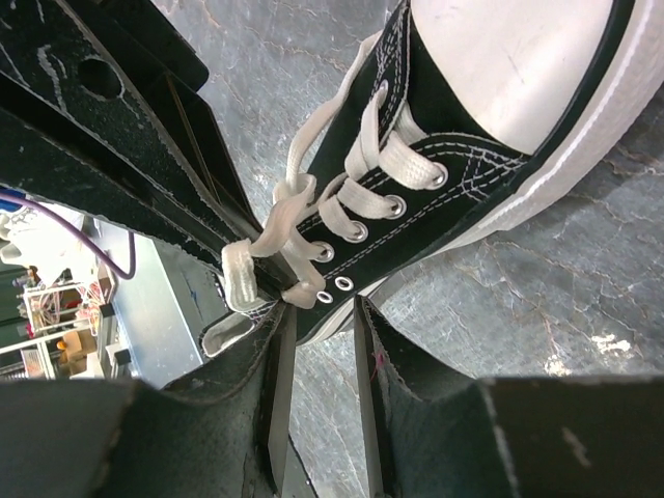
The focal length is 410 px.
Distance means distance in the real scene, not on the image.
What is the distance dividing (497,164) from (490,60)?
28 millimetres

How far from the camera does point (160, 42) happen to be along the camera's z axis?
0.13m

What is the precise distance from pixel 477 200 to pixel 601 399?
0.336ft

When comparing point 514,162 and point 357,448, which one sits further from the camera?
point 357,448

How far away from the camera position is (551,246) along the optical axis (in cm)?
14.8

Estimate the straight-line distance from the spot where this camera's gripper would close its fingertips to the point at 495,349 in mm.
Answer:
80

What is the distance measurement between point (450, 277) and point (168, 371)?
52.6cm

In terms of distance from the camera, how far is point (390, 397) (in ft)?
0.21

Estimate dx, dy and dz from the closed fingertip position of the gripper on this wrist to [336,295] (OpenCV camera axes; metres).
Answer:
(0.005, 0.001, 0.043)

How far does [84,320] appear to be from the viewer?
3.70m

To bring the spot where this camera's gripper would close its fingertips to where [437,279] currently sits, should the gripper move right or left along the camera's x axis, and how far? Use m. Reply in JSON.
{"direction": "right", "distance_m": 0.052}

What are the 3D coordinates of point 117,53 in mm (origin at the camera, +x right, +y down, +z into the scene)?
(-60, -55, 113)

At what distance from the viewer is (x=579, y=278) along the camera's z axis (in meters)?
0.14

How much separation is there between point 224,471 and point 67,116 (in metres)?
0.08

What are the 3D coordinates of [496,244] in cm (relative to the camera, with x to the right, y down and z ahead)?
(6.7, -0.2, 16.4)

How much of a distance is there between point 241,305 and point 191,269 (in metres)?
0.34

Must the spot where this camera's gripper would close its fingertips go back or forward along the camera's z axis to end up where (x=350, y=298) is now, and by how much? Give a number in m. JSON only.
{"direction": "forward", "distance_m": 0.052}

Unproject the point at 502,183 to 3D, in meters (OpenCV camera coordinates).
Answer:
(0.051, -0.020, 0.120)

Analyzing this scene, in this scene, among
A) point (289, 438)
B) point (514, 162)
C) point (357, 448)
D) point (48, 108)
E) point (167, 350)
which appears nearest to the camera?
point (48, 108)

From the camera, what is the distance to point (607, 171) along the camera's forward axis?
0.424 feet

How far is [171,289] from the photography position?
500 millimetres

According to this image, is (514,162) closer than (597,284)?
Yes

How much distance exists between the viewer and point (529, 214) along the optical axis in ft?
0.43

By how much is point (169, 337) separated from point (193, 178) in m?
0.50

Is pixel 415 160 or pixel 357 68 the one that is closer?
pixel 415 160

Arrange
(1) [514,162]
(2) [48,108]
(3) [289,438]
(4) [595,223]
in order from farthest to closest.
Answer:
1. (3) [289,438]
2. (4) [595,223]
3. (1) [514,162]
4. (2) [48,108]

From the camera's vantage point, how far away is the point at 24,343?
134.66 inches
